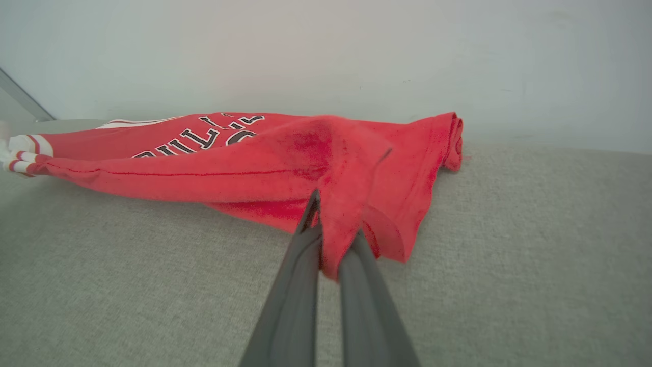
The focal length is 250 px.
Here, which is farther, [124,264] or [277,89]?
[277,89]

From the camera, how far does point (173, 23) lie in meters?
0.398

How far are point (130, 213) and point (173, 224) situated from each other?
5.2cm

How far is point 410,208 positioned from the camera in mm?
188

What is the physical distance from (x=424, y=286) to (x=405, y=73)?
0.320 meters

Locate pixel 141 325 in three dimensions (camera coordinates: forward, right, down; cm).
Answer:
(15.6, -11.9, 9.5)

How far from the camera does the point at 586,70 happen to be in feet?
1.017

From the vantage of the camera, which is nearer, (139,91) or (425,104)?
(425,104)

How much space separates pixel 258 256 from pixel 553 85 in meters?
0.441

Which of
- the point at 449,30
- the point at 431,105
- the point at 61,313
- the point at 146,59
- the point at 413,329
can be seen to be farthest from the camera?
the point at 146,59

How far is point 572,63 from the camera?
1.014 feet

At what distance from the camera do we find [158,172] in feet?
0.603

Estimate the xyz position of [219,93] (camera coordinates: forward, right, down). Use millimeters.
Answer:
(481, -205, -168)

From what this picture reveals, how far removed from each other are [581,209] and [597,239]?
2.8cm

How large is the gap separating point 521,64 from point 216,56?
1.532 ft

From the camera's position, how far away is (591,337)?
0.425 feet

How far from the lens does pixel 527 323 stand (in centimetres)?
13.8

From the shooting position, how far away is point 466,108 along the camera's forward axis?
0.391m

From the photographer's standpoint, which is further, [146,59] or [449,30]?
[146,59]

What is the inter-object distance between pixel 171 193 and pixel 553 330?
261 mm

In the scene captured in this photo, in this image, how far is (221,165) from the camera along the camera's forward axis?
174 mm

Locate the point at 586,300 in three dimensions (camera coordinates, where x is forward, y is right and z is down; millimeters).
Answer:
(142, 160, 74)

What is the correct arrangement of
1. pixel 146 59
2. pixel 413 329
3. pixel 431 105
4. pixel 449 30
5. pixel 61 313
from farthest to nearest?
1. pixel 146 59
2. pixel 431 105
3. pixel 449 30
4. pixel 61 313
5. pixel 413 329
